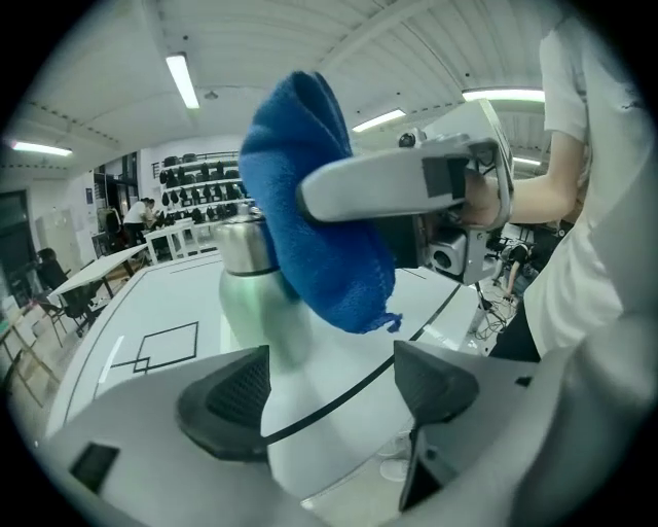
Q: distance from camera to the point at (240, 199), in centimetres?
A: 286.1 cm
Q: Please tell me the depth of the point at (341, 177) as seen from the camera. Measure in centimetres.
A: 7.4 cm
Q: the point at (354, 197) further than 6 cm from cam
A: yep
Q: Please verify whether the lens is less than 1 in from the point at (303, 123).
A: nope
